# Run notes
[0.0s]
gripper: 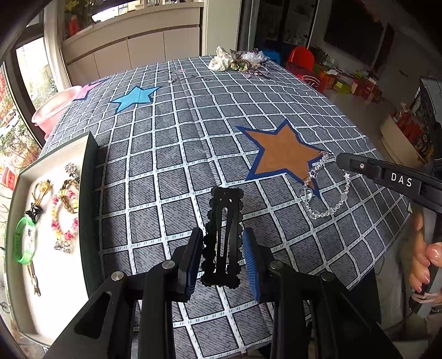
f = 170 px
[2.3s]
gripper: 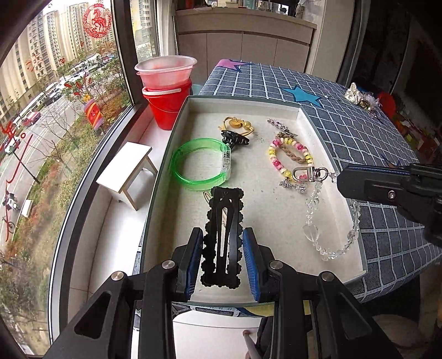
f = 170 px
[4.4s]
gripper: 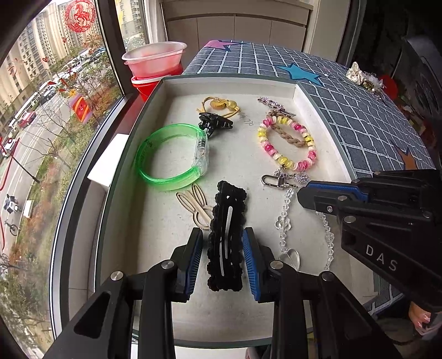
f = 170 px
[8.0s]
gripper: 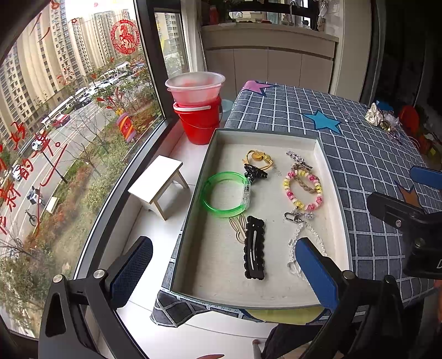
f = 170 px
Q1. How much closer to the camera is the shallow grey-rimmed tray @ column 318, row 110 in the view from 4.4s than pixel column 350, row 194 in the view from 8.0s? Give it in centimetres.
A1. 7.6 centimetres

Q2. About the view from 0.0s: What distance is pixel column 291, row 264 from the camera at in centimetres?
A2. 15.2 centimetres

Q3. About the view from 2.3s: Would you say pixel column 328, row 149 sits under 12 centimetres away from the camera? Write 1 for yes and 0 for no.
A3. 0

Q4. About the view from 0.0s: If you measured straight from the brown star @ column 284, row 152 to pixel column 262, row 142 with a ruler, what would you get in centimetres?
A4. 3.7 centimetres

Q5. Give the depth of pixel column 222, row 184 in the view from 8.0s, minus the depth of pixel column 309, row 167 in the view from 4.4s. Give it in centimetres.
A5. 11.7 centimetres

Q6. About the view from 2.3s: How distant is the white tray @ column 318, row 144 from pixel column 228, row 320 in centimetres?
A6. 68.7 centimetres

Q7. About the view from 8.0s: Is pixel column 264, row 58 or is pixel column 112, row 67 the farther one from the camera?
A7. Pixel column 264, row 58

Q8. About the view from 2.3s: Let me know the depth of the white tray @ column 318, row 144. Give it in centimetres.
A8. 21.5 centimetres

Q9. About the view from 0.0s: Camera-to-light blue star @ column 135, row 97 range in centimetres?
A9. 30.9 centimetres

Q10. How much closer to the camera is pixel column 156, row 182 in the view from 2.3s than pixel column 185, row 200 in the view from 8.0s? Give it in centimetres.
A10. 81.0 centimetres

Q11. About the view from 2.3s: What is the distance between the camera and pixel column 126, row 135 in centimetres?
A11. 90.5 centimetres

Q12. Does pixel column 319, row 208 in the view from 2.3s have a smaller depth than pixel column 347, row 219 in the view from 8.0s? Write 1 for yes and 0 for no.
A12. 1

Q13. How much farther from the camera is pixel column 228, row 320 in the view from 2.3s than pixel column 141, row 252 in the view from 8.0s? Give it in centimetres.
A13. 45.0 centimetres

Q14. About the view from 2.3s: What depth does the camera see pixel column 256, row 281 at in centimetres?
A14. 7.1 centimetres

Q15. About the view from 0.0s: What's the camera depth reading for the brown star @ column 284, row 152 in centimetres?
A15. 23.3 centimetres

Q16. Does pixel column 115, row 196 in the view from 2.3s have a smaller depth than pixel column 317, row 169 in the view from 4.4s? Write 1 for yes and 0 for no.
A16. 0

